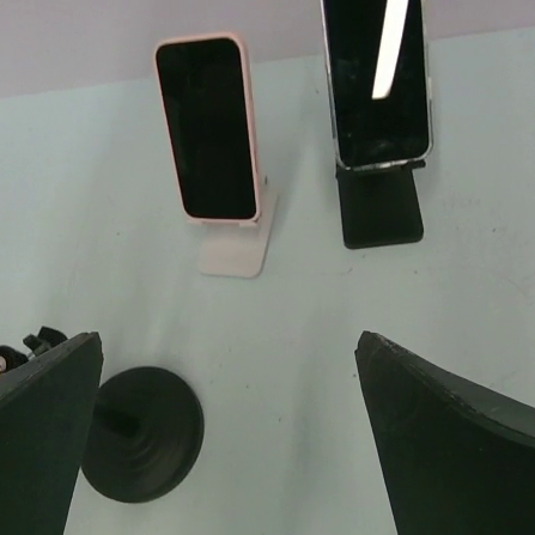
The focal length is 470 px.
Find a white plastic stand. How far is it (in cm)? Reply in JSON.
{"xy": [238, 251], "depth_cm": 45.5}
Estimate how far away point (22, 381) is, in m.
0.102
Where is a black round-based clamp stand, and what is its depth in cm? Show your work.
Location: (143, 433)
Edges: (130, 501), (161, 368)
Size in pixels = √((161 − 130)² + (501 − 368)²) = 137 px
Actual size ≈ 10.9 cm
Distance from the camera = focal length × actual size / size in pixels = 470 × 10.9 / 137 = 37.4 cm
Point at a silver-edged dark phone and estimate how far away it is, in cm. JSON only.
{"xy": [380, 84], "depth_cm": 35.9}
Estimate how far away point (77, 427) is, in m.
0.127
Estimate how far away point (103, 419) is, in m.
0.391
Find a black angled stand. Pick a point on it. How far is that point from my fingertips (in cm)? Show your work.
Where the fingertips would meet: pixel (227, 343), depth ≈ 14.9 cm
Black angled stand: pixel (382, 213), depth ≈ 43.2 cm
Forward = object depth − fingertip depth = 43.2 − 14.9 = 28.3 cm
Right of the fingertips ≈ 14.1 cm
Down from the fingertips ≈ -8.8 cm
Distance = √(forward² + right² + down²) = √(28.3² + 14.1² + (-8.8)²) = 32.8 cm
